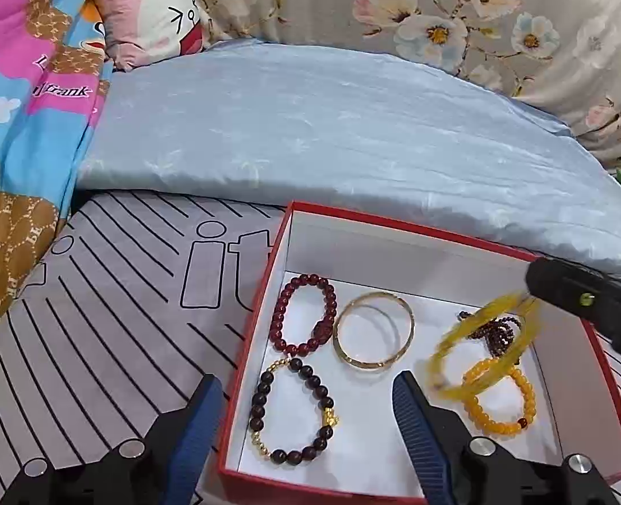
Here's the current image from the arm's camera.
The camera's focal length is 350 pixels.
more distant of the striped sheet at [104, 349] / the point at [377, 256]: The point at [377, 256].
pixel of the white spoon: Not in the image.
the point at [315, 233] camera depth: 255 millimetres.
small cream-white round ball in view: No.
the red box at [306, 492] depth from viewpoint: 101 millimetres.
